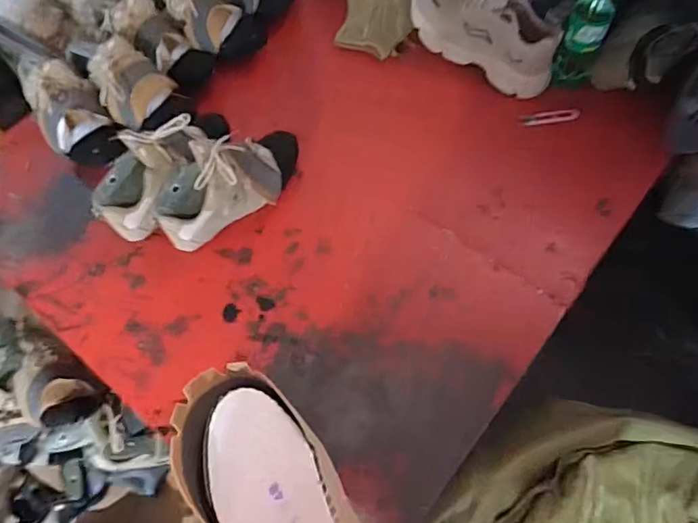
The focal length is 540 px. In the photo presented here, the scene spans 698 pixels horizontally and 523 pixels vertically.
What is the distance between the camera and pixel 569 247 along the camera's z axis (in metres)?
0.854

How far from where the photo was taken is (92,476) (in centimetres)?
117.2

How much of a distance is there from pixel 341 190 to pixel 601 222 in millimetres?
434

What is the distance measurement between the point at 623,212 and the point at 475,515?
0.539 meters

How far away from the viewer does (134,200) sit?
846mm

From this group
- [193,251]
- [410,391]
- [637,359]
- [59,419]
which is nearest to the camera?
[410,391]

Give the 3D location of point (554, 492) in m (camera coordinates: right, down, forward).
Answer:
(0.344, 0.387, 0.896)

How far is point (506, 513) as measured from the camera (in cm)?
87.4

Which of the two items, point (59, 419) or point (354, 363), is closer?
point (354, 363)

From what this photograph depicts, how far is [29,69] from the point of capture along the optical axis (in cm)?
92.3

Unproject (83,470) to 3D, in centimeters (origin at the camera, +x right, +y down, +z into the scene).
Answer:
(-57.6, 45.5, 116.5)

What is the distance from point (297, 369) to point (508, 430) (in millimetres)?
370

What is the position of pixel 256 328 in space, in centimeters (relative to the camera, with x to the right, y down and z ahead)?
(-14.3, 10.3, 83.0)

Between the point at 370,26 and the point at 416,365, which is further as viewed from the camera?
the point at 370,26

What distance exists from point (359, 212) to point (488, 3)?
0.414 meters

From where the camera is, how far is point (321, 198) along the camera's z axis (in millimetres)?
939

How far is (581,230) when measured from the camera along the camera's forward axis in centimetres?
86.7

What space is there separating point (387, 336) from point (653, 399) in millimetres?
1175

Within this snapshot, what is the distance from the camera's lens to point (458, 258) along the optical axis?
0.866 metres

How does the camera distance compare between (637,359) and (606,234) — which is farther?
(637,359)

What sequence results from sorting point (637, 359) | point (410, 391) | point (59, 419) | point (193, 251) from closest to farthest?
point (410, 391)
point (193, 251)
point (59, 419)
point (637, 359)

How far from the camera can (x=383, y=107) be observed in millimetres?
1023

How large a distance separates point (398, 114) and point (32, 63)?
2.140ft
